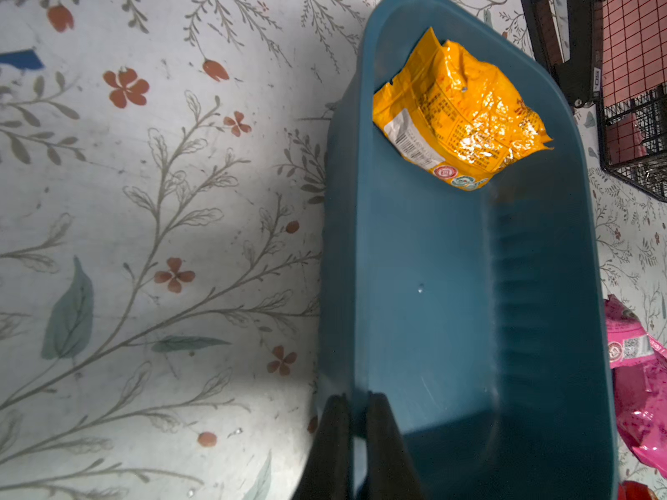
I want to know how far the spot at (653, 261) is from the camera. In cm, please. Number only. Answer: 34.5
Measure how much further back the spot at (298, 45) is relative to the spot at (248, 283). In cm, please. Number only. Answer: 2.4
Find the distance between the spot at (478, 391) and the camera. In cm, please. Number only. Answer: 18.0
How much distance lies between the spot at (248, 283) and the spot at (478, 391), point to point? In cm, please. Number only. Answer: 16.1
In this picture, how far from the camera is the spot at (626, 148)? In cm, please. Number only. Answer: 29.9
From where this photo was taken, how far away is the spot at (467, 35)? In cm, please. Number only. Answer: 14.3
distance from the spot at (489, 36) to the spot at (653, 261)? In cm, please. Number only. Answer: 41.6
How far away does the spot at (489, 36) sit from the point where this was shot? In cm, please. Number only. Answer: 14.5
